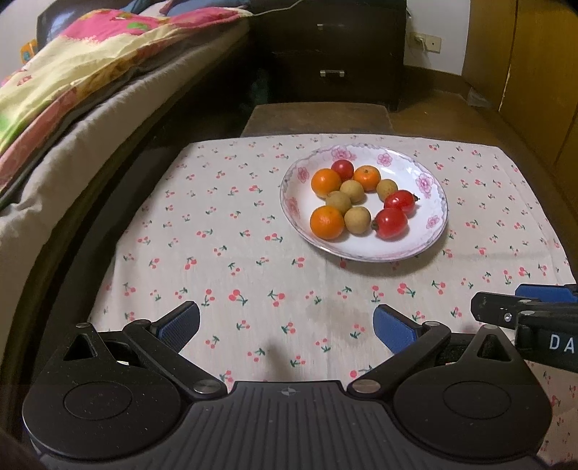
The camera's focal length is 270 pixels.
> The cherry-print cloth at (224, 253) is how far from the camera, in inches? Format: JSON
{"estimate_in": 11}
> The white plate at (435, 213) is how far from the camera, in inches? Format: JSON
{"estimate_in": 10}
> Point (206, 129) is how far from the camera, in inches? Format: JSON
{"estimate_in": 21}
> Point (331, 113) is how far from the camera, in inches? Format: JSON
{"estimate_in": 19}
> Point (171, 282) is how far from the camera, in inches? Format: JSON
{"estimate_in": 10}
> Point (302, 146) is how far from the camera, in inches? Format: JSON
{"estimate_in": 16}
